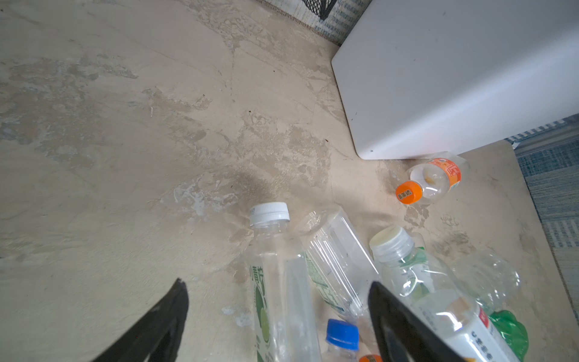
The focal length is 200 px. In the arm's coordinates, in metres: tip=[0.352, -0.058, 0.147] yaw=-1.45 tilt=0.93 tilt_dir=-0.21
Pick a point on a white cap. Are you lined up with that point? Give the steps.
White cap: at (270, 211)
Going straight down, the gripper lands at: (225, 278)
Offset right in the picture ≈ 0.027 m
Offset up in the picture ≈ 0.054 m
Picture right, in the arm's axes = (cos(yaw), sin(yaw)) = (cos(-1.45), sin(-1.45)) = (0.121, -0.993)
Picture up, in the arm's axes = (-sin(yaw), cos(yaw)) = (0.993, 0.121)
Move = offset right × picture right + offset up × picture up = 0.027 × (0.121, -0.993) + 0.054 × (0.993, 0.121) = (0.057, -0.020) m
Target = tip + move = (0.352, -0.058) + (0.057, -0.020) = (0.409, -0.078) m
Length of the move = √(0.057² + (-0.020)²) = 0.060 m
Lined up (within 0.02 m)? 0.060 ≥ 0.02, so no
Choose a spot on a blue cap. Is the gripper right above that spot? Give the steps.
Blue cap: at (340, 333)
Going straight down, the gripper lands at: (225, 278)
Offset right in the picture ≈ 0.108 m
Offset up in the picture ≈ -0.047 m
Picture right, in the arm's axes = (cos(yaw), sin(yaw)) = (cos(-1.45), sin(-1.45)) = (0.121, -0.993)
Picture up, in the arm's axes = (-sin(yaw), cos(yaw)) = (0.993, 0.121)
Move = offset right × picture right + offset up × picture up = 0.108 × (0.121, -0.993) + (-0.047) × (0.993, 0.121) = (-0.034, -0.113) m
Target = tip + move = (0.352, -0.058) + (-0.034, -0.113) = (0.318, -0.171) m
Length of the move = √((-0.034)² + (-0.113)²) = 0.118 m
Lined up (within 0.02 m)? 0.118 ≥ 0.02, so no
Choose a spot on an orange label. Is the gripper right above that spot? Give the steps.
Orange label: at (445, 163)
Going straight down, the gripper lands at: (225, 278)
Offset right in the picture ≈ 0.332 m
Offset up in the picture ≈ 0.151 m
Picture right, in the arm's axes = (cos(yaw), sin(yaw)) = (cos(-1.45), sin(-1.45)) = (0.121, -0.993)
Picture up, in the arm's axes = (-sin(yaw), cos(yaw)) = (0.993, 0.121)
Move = offset right × picture right + offset up × picture up = 0.332 × (0.121, -0.993) + 0.151 × (0.993, 0.121) = (0.190, -0.311) m
Target = tip + move = (0.352, -0.058) + (0.190, -0.311) = (0.542, -0.369) m
Length of the move = √(0.190² + (-0.311)²) = 0.364 m
Lined up (within 0.02 m)? 0.364 ≥ 0.02, so no
